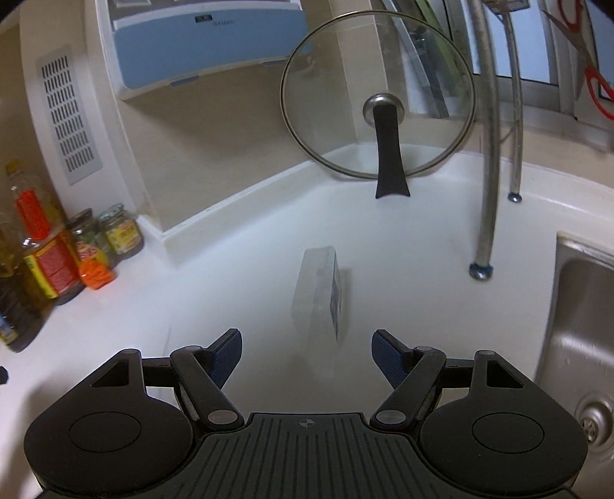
Locate a blue-fronted wall appliance with one point.
Answer: x=207, y=42
Would the spot at pixel x=285, y=300 be farther from the viewpoint than the spot at pixel x=510, y=160?
Answer: No
